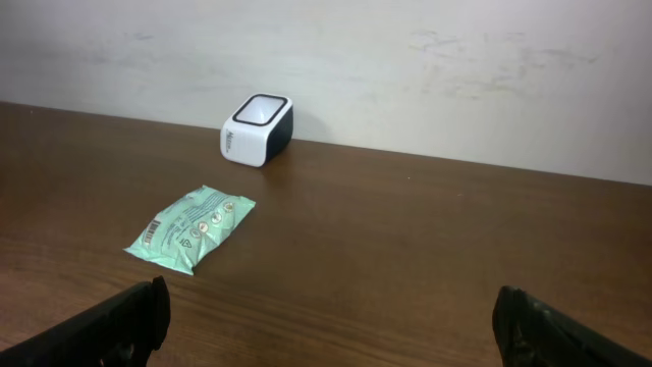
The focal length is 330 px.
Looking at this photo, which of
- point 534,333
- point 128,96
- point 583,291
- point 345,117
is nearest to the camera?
point 534,333

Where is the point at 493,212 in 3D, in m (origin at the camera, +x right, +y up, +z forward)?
(0.236, -0.042, 0.456)

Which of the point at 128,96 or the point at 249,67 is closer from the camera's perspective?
the point at 249,67

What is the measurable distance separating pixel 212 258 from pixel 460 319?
25.5cm

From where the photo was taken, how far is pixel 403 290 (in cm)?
32.7

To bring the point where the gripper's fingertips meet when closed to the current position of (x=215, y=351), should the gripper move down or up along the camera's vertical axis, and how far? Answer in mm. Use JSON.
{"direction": "down", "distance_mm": 101}

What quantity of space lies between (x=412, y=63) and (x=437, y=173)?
18.7 centimetres

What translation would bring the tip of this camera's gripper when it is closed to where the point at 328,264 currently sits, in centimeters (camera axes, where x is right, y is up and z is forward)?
(0.6, -5.3, 26.0)

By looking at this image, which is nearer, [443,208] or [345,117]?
[443,208]

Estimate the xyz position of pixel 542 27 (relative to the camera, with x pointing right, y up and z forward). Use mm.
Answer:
(319, 226, 476)

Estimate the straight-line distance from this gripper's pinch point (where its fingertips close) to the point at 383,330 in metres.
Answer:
0.219

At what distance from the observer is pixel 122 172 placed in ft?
1.703

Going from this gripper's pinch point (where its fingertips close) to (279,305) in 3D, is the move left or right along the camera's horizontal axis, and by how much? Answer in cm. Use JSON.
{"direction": "left", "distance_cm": 4.0}

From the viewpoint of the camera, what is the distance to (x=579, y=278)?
1.145ft

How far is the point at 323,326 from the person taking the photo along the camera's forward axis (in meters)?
0.287

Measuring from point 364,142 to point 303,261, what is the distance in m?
0.332

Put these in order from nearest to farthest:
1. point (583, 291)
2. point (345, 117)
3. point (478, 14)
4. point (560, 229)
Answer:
point (583, 291)
point (560, 229)
point (478, 14)
point (345, 117)

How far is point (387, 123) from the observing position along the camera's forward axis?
1.974ft

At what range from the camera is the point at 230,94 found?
65.1 cm

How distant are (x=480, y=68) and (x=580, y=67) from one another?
138mm

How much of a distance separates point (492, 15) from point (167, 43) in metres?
0.571

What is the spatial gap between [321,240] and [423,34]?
1.196ft

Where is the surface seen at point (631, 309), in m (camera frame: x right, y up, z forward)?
(0.296, -0.122, 0.316)

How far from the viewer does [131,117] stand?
0.740 metres

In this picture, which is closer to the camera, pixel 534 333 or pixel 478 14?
pixel 534 333

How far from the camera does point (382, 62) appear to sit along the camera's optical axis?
0.554 meters

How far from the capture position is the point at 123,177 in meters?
0.503
